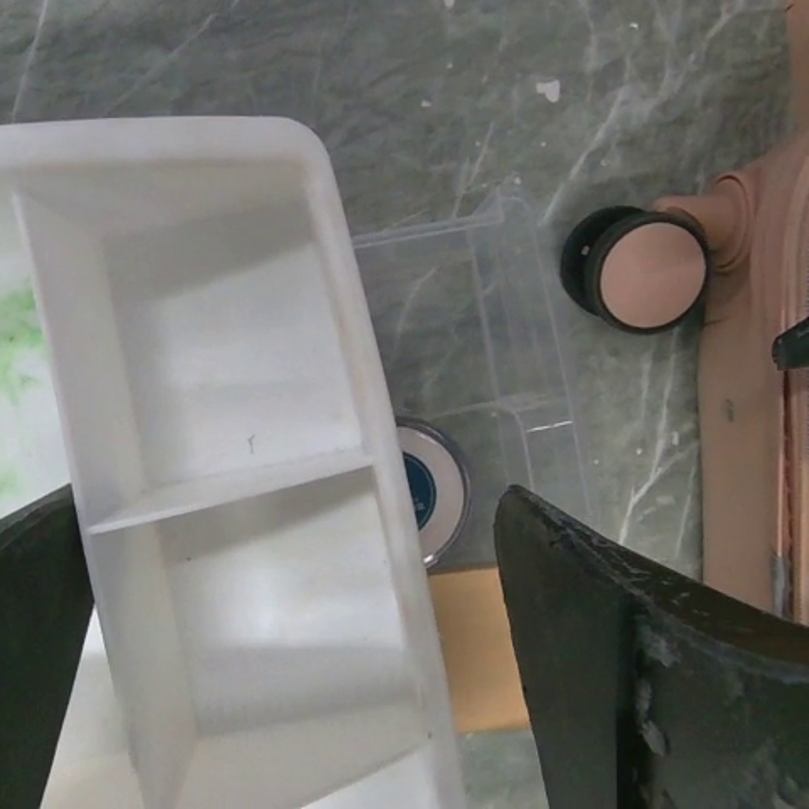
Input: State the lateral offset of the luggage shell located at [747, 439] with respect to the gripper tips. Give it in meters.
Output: 0.178 meters right
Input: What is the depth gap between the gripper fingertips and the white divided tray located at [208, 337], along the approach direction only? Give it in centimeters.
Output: approx. 4.0 centimeters
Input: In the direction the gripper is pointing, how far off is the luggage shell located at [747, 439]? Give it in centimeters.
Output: approx. 10.0 centimeters
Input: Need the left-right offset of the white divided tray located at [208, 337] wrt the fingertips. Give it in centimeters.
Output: 2.3 centimeters left
